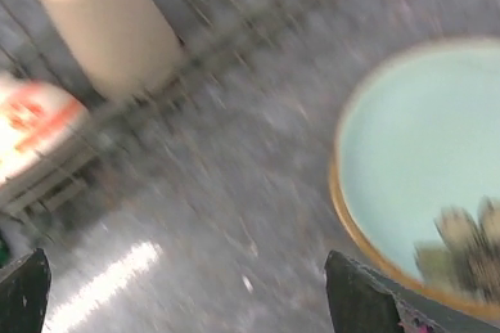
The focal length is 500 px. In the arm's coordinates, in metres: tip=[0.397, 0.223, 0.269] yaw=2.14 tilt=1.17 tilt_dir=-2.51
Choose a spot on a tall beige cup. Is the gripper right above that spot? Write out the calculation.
Tall beige cup: at (111, 23)
Going straight down, the gripper lands at: (241, 318)
Gap right in the picture ≈ -0.078 m
Gap up in the picture ≈ 0.198 m
Picture right, in the arm's axes = (cos(yaw), sin(yaw)) = (cos(2.14), sin(2.14)) = (-0.539, 0.842)
Picture up, in the arm's axes = (-sin(yaw), cos(yaw)) = (-0.842, -0.539)
Move = gap right * picture right + gap up * picture up = -0.078 * (-0.539, 0.842) + 0.198 * (-0.842, -0.539) = (-0.125, -0.172) m
Goal = tip + move = (0.397, 0.223) + (-0.125, -0.172) = (0.272, 0.051) m
Distance to move = sqrt((-0.125)^2 + (-0.172)^2) = 0.213 m
Lined up (within 0.02 m)? 0.213 >= 0.02, so no
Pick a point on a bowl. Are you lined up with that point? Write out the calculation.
Bowl: at (468, 170)
Going straight down, the gripper lands at: (241, 318)
Gap right in the picture ≈ 0.174 m
Gap up in the picture ≈ 0.101 m
Picture right, in the arm's axes = (cos(yaw), sin(yaw)) = (cos(2.14), sin(2.14)) = (-0.539, 0.842)
Picture up, in the arm's axes = (-sin(yaw), cos(yaw)) = (-0.842, -0.539)
Move = gap right * picture right + gap up * picture up = 0.174 * (-0.539, 0.842) + 0.101 * (-0.842, -0.539) = (-0.179, 0.092) m
Goal = tip + move = (0.397, 0.223) + (-0.179, 0.092) = (0.218, 0.315) m
Distance to move = sqrt((-0.179)^2 + 0.092^2) = 0.201 m
Lined up (within 0.02 m)? 0.201 >= 0.02, so no
